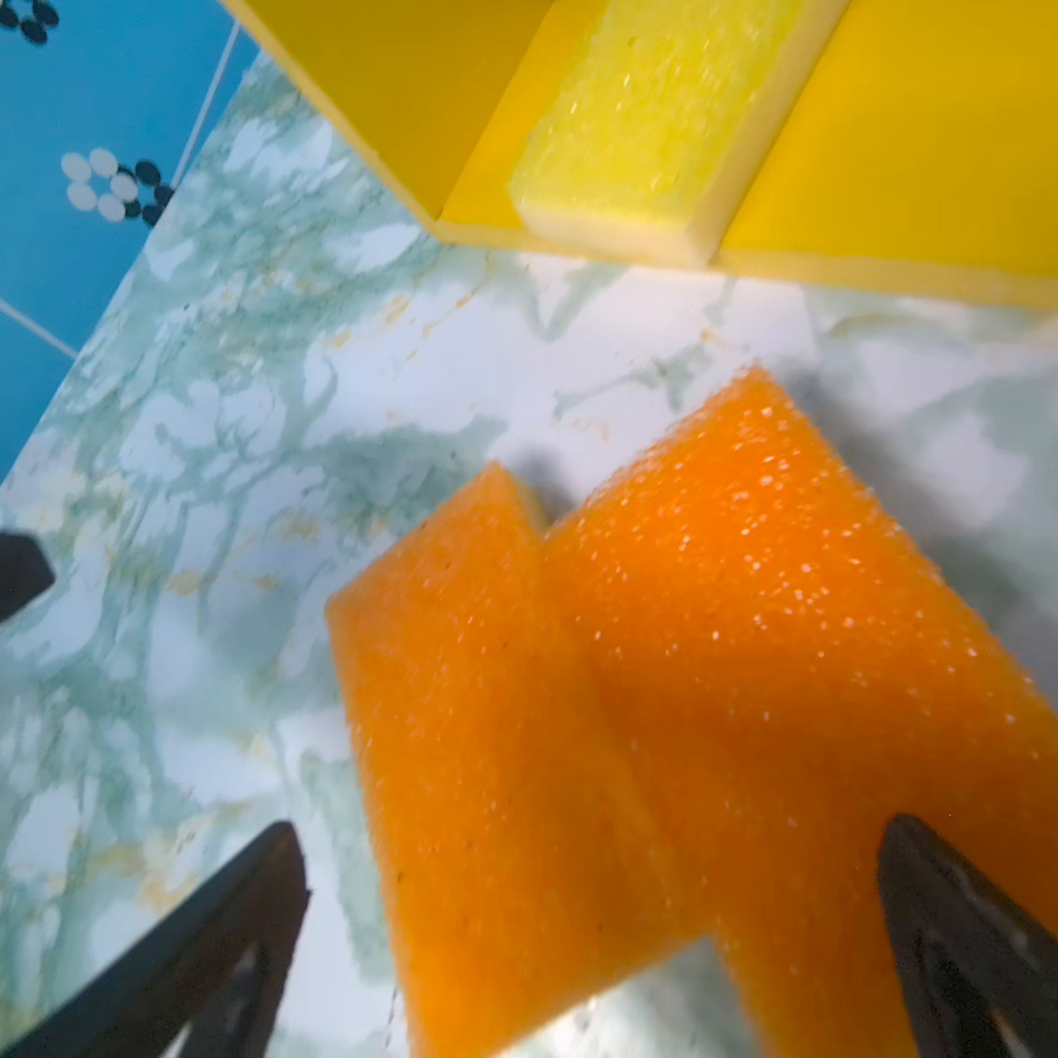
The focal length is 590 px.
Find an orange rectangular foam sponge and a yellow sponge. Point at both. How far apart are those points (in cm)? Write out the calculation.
Orange rectangular foam sponge: pixel (815, 696), depth: about 11.2 cm
Yellow sponge: pixel (657, 130), depth: about 16.5 cm
Gap across the image: about 13.4 cm
Depth gap = 16.5 - 11.2 = 5.3 cm
Total distance = sqrt(gap across the image^2 + depth gap^2) = sqrt(13.4^2 + 5.3^2) = 14.4 cm
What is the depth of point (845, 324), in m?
0.15
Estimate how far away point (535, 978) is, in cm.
11.7
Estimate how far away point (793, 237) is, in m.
0.16
